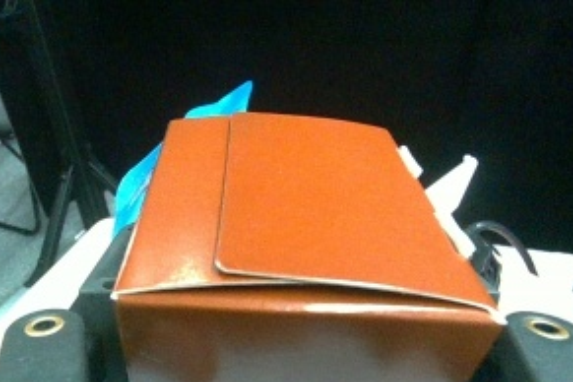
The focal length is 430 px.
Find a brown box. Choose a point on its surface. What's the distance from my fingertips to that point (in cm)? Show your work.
Where the fingertips would meet: pixel (266, 244), depth: about 11.2 cm
Brown box: pixel (310, 325), depth: about 6.5 cm
Ahead = object depth - fingertip depth = 6.5 - 11.2 = -4.7 cm
Right of the fingertips: about 0.3 cm
Down from the fingertips: about 1.2 cm
Straight-line distance = sqrt(ahead^2 + right^2 + down^2) = sqrt((-4.7)^2 + 0.3^2 + 1.2^2) = 4.9 cm
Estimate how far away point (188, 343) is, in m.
0.069
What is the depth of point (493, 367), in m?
0.074
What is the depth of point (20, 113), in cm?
134.6
